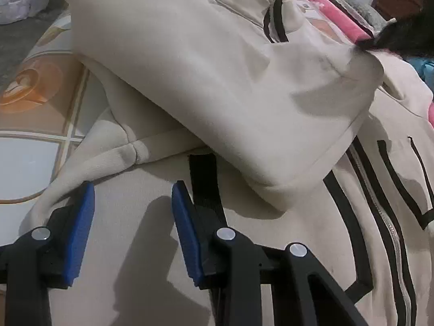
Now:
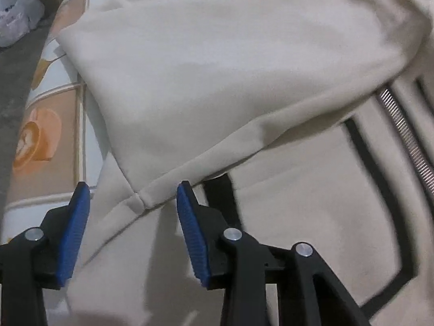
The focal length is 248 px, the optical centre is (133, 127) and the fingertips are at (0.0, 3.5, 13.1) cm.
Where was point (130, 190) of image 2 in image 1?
[125, 140]
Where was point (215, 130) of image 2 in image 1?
[203, 122]
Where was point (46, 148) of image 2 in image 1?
[41, 92]
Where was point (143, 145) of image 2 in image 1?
[144, 105]
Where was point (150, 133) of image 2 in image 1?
[150, 101]
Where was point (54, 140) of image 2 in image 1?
[52, 88]
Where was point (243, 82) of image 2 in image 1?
[226, 97]
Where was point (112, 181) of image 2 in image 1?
[108, 129]
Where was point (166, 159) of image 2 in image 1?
[163, 123]
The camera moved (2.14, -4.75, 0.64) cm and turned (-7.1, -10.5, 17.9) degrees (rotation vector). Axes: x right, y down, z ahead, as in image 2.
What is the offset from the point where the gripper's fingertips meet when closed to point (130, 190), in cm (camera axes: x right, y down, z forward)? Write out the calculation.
In image 1: (125, 140)
Lens distortion: small
Corrected for the turn = (125, 140) rotated by (7.1, 10.5, -17.9) degrees = (170, 104)
Shift in y = 104 - 190 = -86 px
Pixels from centre = 104 - 127 = -23 px
Depth = (focal length · move down - pixels from centre · move ahead) / shift = (248 · (-4.75) - (-23) · 0.64) / (-86) = (-1178 - (-14.72)) / (-86) = -1163.28 / (-86) = 13.5 cm
Right of the camera = (x - centre x) · depth / focal length = (130 - 133) · 13.5 / 248 = -0.2 cm
Down from the camera = (y - centre y) · depth / focal length = (190 - 127) · 13.5 / 248 = 3.4 cm
From the fingertips = (right, down, depth) - fingertips = (-0.2, 3.4, 13.5) - (0.0, 3.5, 13.1) = (-0.2, -0.1, 0.4) cm
Between the fingers? maybe
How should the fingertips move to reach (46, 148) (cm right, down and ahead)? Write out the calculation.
In image 1: (41, 92)
Lens distortion: small
Corrected for the turn = (41, 92) rotated by (7.1, 10.5, -17.9) degrees = (78, 85)
Shift in y = 85 - 148 = -63 px
Pixels from centre = 85 - 127 = -42 px
Depth = (focal length · move down - pixels from centre · move ahead) / shift = (248 · (-4.75) - (-42) · 0.64) / (-63) = (-1178 - (-26.88)) / (-63) = -1151.12 / (-63) = 18.3 cm
Right of the camera ≈ -6.8 cm
Down from the camera ≈ 1.6 cm
From the fingertips = (right, down, depth) - fingertips = (-6.8, 1.6, 18.3) - (0.0, 3.5, 13.1) = (-6.8, -1.9, 5.2) cm
Between the fingers? no
